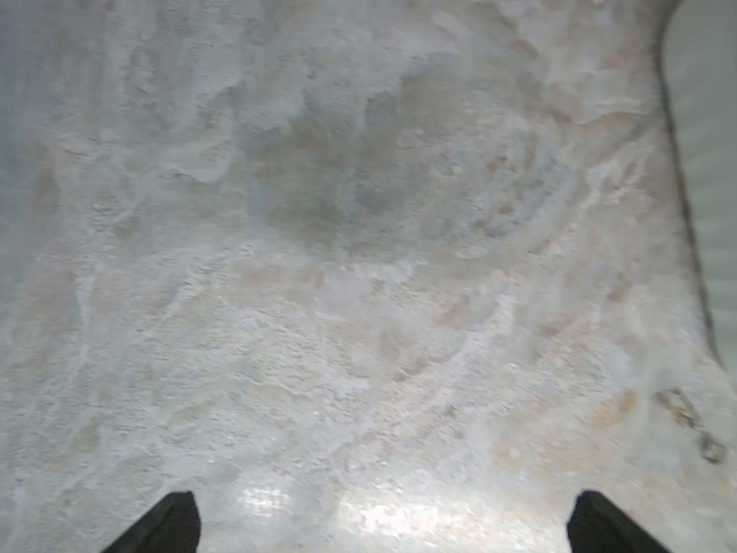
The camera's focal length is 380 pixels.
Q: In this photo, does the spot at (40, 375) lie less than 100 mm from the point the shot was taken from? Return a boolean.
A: false
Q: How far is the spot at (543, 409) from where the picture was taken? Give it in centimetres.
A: 21.4 cm
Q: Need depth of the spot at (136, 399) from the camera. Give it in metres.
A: 0.211 m
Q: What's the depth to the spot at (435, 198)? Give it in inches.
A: 8.4 in
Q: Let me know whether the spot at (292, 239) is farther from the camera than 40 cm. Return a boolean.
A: false
